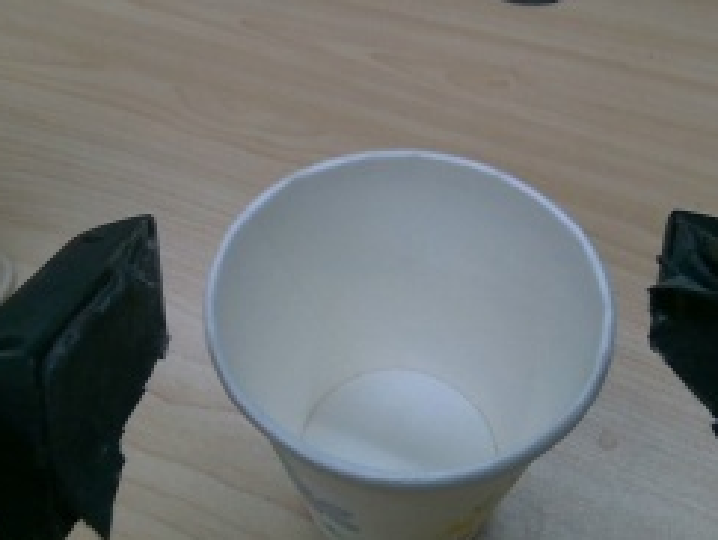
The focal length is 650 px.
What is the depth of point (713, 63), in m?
0.298
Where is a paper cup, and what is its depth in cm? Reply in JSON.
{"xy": [410, 310], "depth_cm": 16.7}
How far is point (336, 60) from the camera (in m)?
0.308
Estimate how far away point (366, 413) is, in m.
0.182
